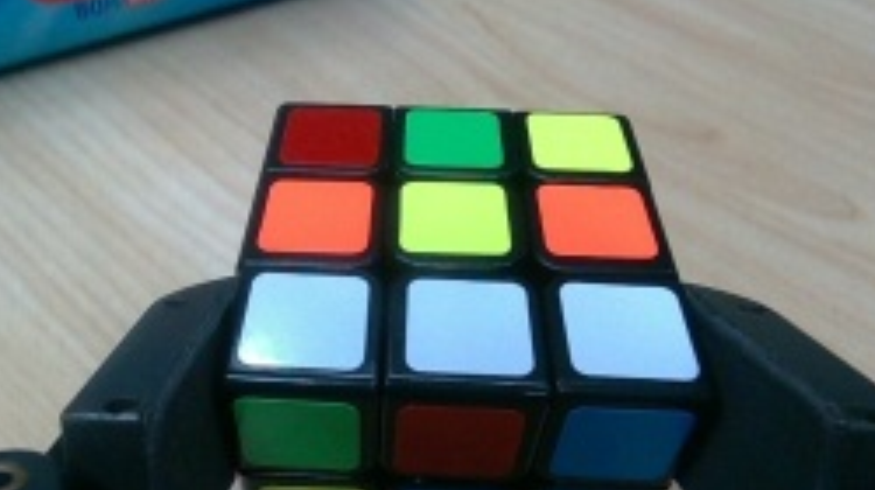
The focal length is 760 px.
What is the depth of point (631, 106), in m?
0.227
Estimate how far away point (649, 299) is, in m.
0.087
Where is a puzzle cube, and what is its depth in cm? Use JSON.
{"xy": [460, 344], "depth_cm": 8.1}
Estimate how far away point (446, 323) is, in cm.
8.3
